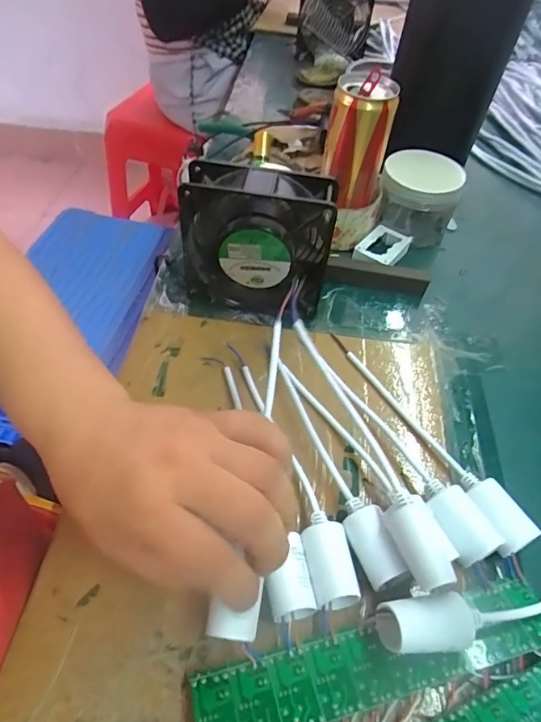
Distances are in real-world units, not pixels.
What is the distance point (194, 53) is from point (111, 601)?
1143mm

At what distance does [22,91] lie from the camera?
1654 millimetres

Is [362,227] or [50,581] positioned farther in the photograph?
[362,227]

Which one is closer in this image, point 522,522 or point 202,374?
point 522,522

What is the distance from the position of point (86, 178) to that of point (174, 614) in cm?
199.4

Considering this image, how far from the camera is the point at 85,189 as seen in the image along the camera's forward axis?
193.7cm

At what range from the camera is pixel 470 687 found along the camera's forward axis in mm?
250

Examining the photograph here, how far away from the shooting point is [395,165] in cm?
47.3

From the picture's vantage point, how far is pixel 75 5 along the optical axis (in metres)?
1.228

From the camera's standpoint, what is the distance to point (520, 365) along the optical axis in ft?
1.304

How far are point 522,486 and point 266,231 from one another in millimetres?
268

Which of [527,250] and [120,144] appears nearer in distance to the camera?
[527,250]

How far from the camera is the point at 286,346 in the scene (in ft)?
1.221

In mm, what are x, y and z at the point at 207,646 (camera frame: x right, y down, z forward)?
(-36, 162, 261)

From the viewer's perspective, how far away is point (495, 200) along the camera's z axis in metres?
0.565

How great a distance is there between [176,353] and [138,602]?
18.9cm

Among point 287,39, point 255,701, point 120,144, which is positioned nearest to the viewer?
point 255,701

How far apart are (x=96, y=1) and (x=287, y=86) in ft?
2.563

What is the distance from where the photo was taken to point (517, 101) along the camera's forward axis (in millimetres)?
670

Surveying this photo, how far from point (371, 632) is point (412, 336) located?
248 millimetres

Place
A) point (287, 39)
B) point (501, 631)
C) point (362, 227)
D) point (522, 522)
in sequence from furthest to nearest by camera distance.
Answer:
point (287, 39) > point (362, 227) > point (522, 522) > point (501, 631)

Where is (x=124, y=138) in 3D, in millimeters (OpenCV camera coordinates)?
(-389, -594, 1230)

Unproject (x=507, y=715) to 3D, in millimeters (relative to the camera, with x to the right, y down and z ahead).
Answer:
(121, 181, 235)
